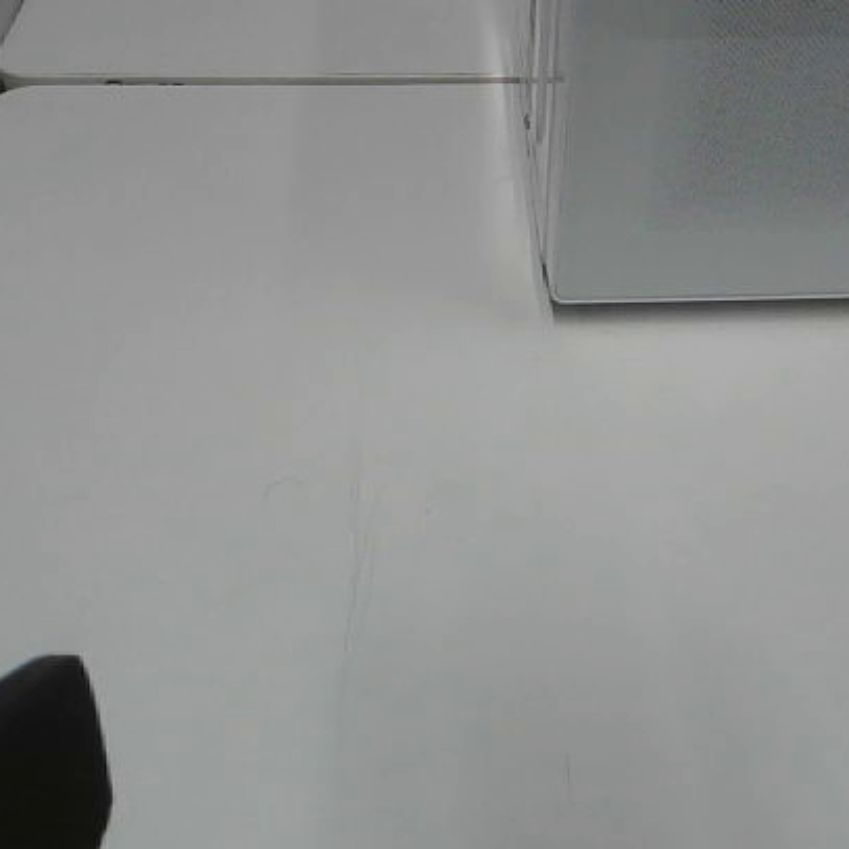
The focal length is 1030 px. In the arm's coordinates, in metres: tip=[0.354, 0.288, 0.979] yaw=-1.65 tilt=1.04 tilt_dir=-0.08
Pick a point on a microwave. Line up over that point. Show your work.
Microwave: at (726, 147)
Where the gripper would land: below the image
Gap right in the image ~ 0.100 m
Gap up in the image ~ 0.359 m
Image right, in the arm's axes = (cos(yaw), sin(yaw)) = (cos(-1.65), sin(-1.65)) = (-0.079, -0.997)
Image up, in the arm's axes = (-sin(yaw), cos(yaw)) = (0.997, -0.079)
Move = gap right * image right + gap up * image up = 0.100 * (-0.079, -0.997) + 0.359 * (0.997, -0.079) = (0.350, -0.128) m
Target = tip + move = (0.354, 0.288) + (0.350, -0.128) = (0.704, 0.160) m
Distance to move = sqrt(0.350**2 + (-0.128)**2) = 0.373 m
Lined up before moving (within 0.02 m)? 0.373 >= 0.02, so no
